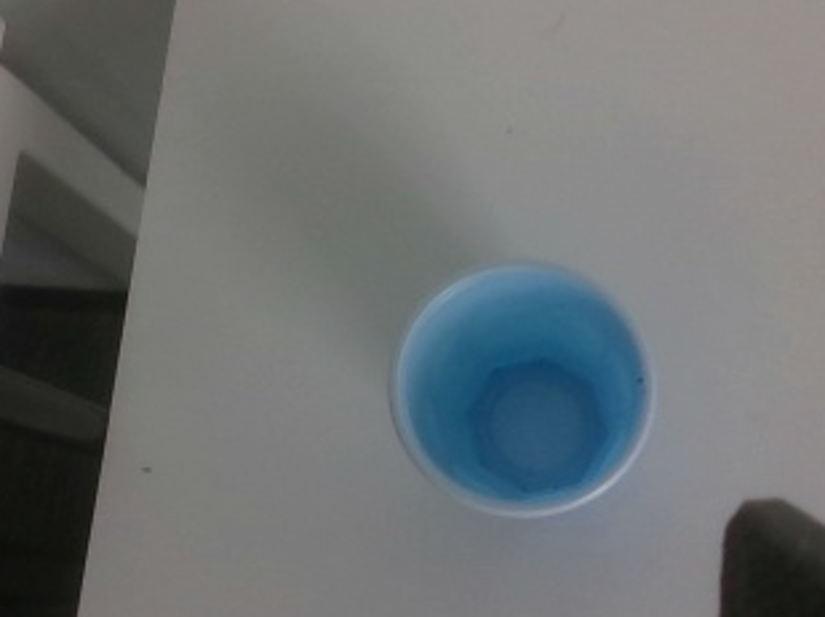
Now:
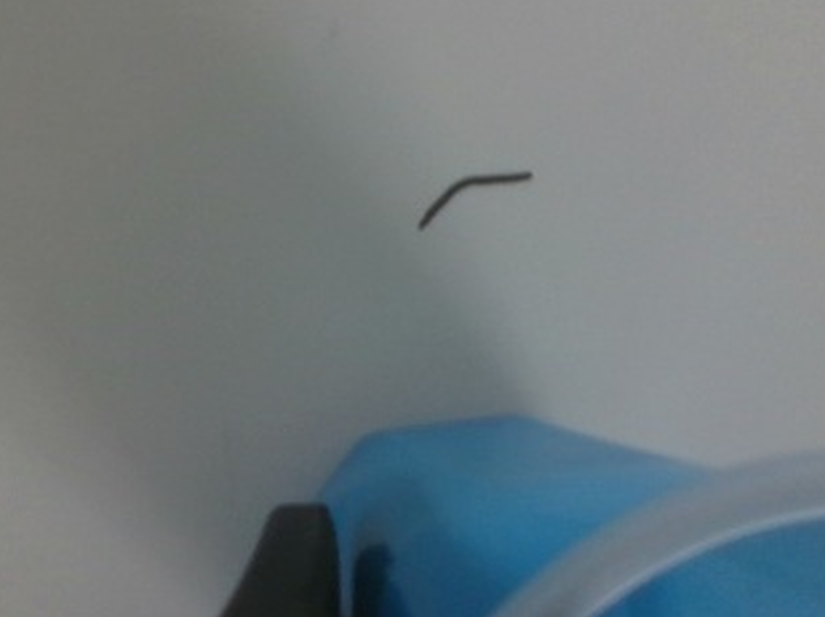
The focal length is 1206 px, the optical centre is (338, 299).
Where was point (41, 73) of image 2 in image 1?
[364, 258]
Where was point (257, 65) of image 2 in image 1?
[437, 250]
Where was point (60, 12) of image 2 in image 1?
[370, 238]
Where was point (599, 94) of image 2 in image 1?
[562, 250]
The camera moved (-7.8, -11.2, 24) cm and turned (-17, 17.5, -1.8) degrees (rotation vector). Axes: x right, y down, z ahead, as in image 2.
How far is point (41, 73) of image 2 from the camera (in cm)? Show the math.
Same point in image 1: (364, 258)
Lens distortion: small
Without the rotation = (364, 258) rotated by (17, -17.5, 1.8) degrees = (-19, -133)
Shift in y = -133 - 73 = -206 px
Pixels from centre = -133 - 299 = -432 px
Depth = (focal length * move down - pixels from centre * move ahead) / shift = (1206 * (-11.2) - (-432) * 24) / (-206) = (-13507.2 - (-10368)) / (-206) = -3139.2 / (-206) = 15.2 cm
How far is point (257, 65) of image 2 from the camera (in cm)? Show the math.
Same point in image 1: (437, 250)
Lens distortion: small
Without the rotation = (437, 250) rotated by (17, -17.5, 1.8) degrees = (63, -135)
Shift in y = -135 - 65 = -200 px
Pixels from centre = -135 - 299 = -434 px
Depth = (focal length * move down - pixels from centre * move ahead) / shift = (1206 * (-11.2) - (-434) * 24) / (-200) = (-13507.2 - (-10416)) / (-200) = -3091.2 / (-200) = 15.5 cm
